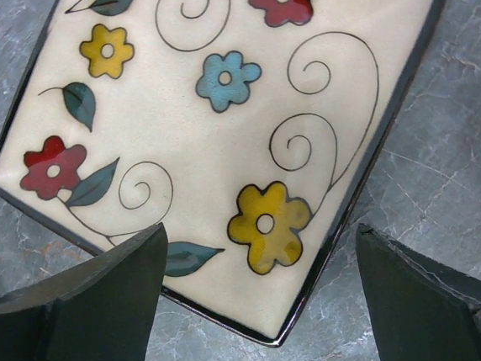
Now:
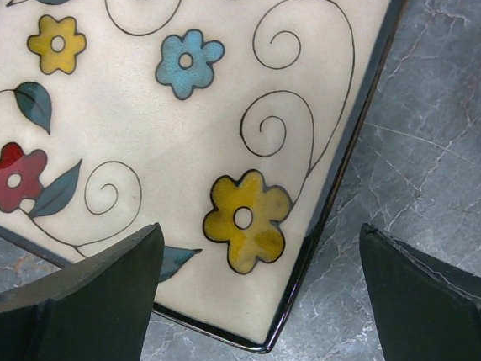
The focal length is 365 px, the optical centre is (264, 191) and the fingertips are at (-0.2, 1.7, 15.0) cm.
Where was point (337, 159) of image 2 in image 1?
[356, 179]
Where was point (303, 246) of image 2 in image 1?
[320, 254]
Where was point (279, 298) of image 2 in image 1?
[294, 298]
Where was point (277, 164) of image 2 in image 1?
[300, 178]
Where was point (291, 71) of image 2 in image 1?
[320, 97]
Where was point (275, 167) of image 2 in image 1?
[299, 180]
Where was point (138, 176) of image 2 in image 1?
[170, 177]
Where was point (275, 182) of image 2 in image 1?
[297, 194]
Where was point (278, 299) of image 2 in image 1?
[293, 299]
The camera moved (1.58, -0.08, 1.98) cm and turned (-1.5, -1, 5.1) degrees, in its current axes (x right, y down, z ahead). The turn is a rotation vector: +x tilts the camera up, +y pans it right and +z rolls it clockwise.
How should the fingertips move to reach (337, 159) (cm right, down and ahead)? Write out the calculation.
Match in image 1: (356, 179)
Lens distortion: small
Corrected for the turn = (356, 179) rotated by (1.5, 1, -5.1) degrees = (361, 161)
Shift in x = 361 − 337 = 24 px
Pixels from centre = 361 − 264 = 97 px
Depth = (focal length × move right − pixels from centre × move ahead) / shift = (365 × 1.58 − 97 × 1.98) / 24 = (576.7 − 192.06) / 24 = 384.64 / 24 = 16.0 cm
Right of the camera = (x − centre x) × depth / focal length = (337 − 264) × 16.0 / 365 = 3.2 cm
Down from the camera = (y − centre y) × depth / focal length = (159 − 191) × 16.0 / 365 = -1.4 cm
From the fingertips = (right, down, depth) − fingertips = (3.2, -1.4, 16.0) − (-0.2, 1.7, 15.0) = (3.4, -3.1, 1.0) cm
Would the fingertips close on that exact spot? no
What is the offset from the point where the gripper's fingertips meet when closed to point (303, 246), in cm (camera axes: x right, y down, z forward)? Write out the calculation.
Match in image 1: (320, 254)
Lens distortion: small
Corrected for the turn = (320, 254) rotated by (1.5, 1, -5.1) degrees = (331, 239)
Shift in x = 331 − 303 = 28 px
Pixels from centre = 331 − 264 = 67 px
Depth = (focal length × move right − pixels from centre × move ahead) / shift = (365 × 1.58 − 67 × 1.98) / 28 = (576.7 − 132.66) / 28 = 444.04 / 28 = 15.9 cm
Right of the camera = (x − centre x) × depth / focal length = (303 − 264) × 15.9 / 365 = 1.7 cm
Down from the camera = (y − centre y) × depth / focal length = (246 − 191) × 15.9 / 365 = 2.4 cm
From the fingertips = (right, down, depth) − fingertips = (1.7, 2.4, 15.9) − (-0.2, 1.7, 15.0) = (1.9, 0.7, 0.9) cm
Would the fingertips close on that exact spot? maybe
